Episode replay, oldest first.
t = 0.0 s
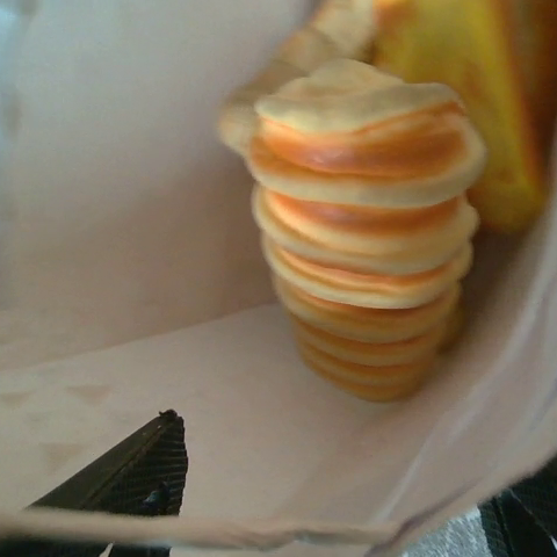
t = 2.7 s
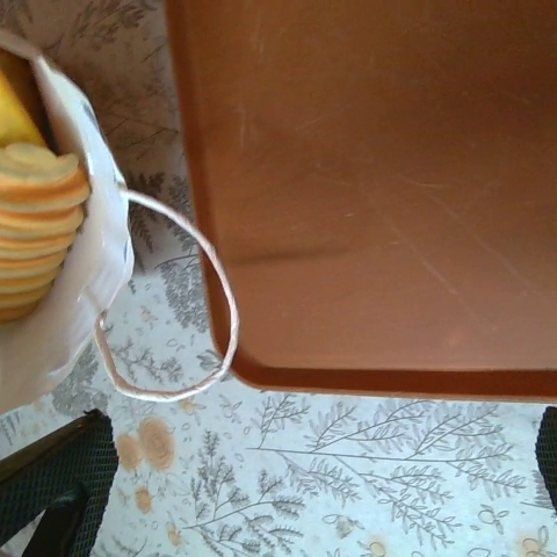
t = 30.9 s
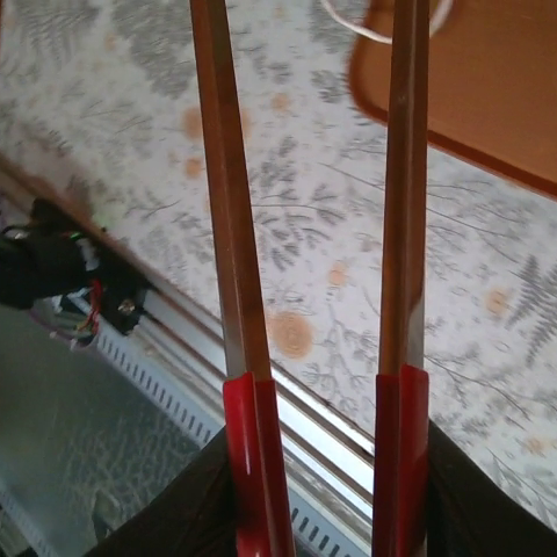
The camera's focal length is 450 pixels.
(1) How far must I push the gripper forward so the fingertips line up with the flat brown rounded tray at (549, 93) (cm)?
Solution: 20.3 cm along the approach axis.
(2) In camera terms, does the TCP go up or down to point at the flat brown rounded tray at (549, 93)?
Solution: Up, toward the flat brown rounded tray at (549, 93).
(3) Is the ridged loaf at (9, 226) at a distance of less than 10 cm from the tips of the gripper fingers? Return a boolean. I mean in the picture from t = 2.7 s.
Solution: False
